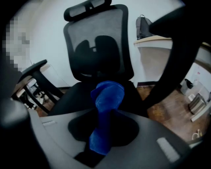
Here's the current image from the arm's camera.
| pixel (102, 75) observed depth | 33.8 cm |
